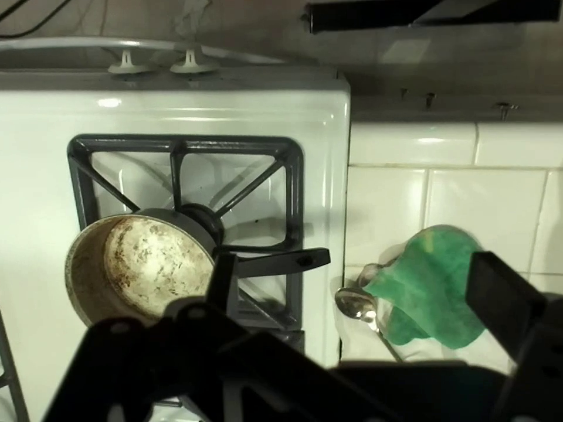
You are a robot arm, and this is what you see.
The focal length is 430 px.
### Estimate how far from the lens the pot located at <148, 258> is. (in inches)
Approximately 19.9 inches.

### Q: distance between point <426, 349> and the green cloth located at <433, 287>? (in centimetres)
It comes to 7.9 centimetres.

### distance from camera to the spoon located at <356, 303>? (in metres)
I'd say 0.491 metres.

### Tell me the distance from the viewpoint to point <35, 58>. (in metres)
About 0.569 metres.

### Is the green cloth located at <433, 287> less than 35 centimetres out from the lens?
no

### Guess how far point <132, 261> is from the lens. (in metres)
Estimated at 0.507 metres.

